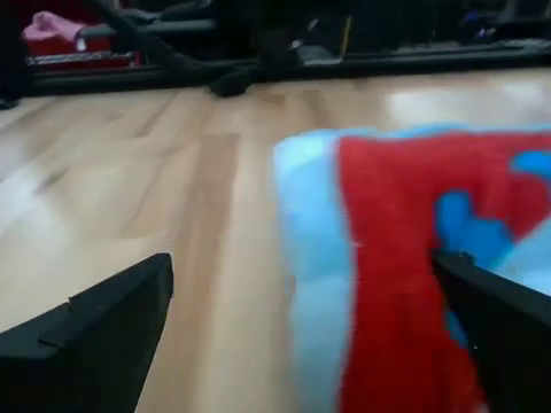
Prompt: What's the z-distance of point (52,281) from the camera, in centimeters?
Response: about 19 cm

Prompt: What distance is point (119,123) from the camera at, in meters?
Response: about 0.39 m

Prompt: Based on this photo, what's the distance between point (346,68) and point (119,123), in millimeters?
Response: about 302 mm

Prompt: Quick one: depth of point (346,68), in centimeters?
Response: about 51 cm

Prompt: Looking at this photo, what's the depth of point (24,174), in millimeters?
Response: about 294 mm

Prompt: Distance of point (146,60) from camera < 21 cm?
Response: no

